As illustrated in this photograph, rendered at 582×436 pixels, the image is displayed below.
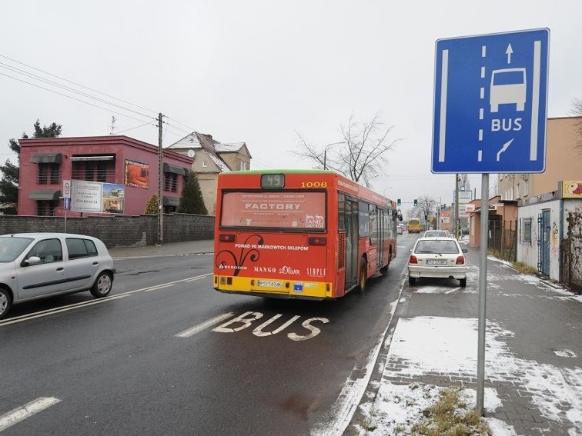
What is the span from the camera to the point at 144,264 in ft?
63.1

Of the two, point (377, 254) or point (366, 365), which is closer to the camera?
point (366, 365)

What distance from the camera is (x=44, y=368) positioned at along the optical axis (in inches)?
210

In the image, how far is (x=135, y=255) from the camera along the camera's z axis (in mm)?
23622

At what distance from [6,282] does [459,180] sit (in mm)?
44232

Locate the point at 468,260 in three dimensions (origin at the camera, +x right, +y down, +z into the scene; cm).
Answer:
(971, 232, 2289)

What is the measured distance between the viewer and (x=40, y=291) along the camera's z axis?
28.1 ft

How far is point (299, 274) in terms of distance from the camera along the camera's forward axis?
27.3ft

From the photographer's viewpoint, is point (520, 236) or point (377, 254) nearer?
point (377, 254)

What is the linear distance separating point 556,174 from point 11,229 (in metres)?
37.6

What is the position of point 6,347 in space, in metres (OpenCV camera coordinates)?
(-4.01, 1.84, 6.12)

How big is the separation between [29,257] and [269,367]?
5.66 meters

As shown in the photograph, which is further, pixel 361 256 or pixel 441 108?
pixel 361 256

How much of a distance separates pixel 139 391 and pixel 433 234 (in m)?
25.4

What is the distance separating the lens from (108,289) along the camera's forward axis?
10.4 metres

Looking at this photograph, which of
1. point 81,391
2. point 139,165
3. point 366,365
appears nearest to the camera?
point 81,391

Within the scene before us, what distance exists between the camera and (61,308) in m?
8.82

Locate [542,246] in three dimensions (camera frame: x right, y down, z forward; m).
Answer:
(9.06, 1.03, 15.00)

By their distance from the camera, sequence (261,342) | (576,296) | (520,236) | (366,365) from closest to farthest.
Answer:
(366,365)
(261,342)
(576,296)
(520,236)

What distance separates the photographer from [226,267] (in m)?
8.87

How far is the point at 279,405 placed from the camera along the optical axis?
4.36 metres

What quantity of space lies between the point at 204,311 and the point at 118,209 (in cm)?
2606

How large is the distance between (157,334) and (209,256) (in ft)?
61.1
